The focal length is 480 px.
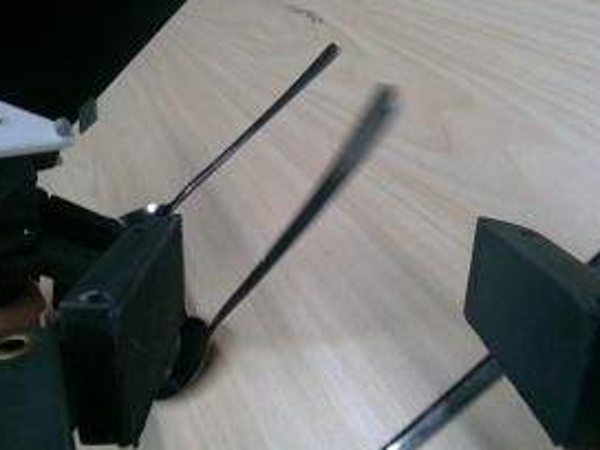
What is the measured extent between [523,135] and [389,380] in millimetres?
102

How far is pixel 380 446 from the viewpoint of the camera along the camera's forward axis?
15.6 centimetres

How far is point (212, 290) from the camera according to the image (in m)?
0.234

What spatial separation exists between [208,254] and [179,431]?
85mm

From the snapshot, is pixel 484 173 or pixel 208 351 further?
pixel 208 351

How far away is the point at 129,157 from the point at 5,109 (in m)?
0.168

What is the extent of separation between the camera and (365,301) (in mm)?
185

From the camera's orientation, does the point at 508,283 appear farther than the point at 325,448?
No

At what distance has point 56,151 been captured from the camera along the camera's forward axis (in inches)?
7.88

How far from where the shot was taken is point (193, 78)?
0.356 meters

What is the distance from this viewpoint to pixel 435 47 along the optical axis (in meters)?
0.228

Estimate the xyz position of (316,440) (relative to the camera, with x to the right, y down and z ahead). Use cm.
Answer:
(0.6, 7.5, 16.9)

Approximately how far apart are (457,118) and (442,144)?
0.54 inches

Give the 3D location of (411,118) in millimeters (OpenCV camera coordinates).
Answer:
(50, -48, 215)

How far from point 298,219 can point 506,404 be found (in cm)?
10.8

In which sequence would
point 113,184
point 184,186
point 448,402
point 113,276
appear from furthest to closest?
1. point 113,184
2. point 184,186
3. point 448,402
4. point 113,276

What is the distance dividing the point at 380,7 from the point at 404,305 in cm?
17.7

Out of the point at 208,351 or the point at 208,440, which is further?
the point at 208,351

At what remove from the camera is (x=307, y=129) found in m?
0.253

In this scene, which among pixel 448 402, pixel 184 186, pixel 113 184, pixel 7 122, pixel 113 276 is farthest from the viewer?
pixel 113 184

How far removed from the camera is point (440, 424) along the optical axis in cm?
14.9

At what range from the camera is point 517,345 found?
0.087m

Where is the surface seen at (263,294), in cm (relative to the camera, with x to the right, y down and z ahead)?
(-1.6, 3.1, 21.4)
